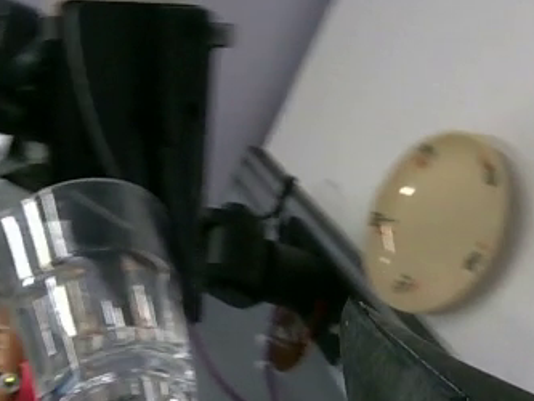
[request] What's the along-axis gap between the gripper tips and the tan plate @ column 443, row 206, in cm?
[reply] 26.9 centimetres.
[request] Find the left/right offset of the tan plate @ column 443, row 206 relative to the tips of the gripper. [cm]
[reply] Right by 21.7 centimetres.
